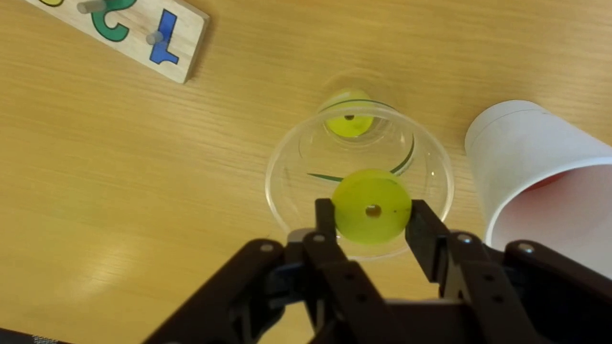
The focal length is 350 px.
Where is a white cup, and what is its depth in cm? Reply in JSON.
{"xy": [526, 147], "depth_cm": 18.5}
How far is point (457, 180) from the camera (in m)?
0.29
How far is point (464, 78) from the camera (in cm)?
24.7
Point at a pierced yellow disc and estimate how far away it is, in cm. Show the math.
Pixel: (370, 198)
Endpoints: (366, 169), (378, 243)
Size in pixels = √((378 - 366)² + (243 - 169)²) = 75 px
Actual size ≈ 3.5 cm
Distance from the camera = focal length × actual size / size in pixels = 350 × 3.5 / 75 = 16.3 cm
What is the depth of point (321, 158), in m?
0.30
